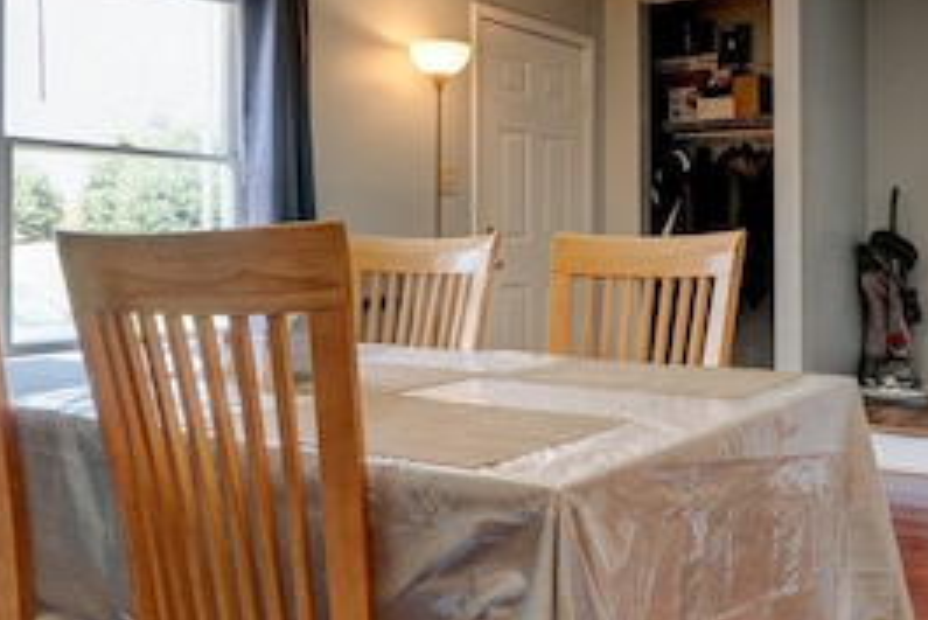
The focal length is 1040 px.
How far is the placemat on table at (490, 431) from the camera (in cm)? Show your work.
Endpoints: (366, 398), (618, 426)
Real span ≈ 34.1 cm
Span in the image = √((618 - 366)² + (426 - 398)²) = 254 px
Distance from the camera = focal length · real span / span in the image = 1040 · 34.1 / 254 = 139.6 cm
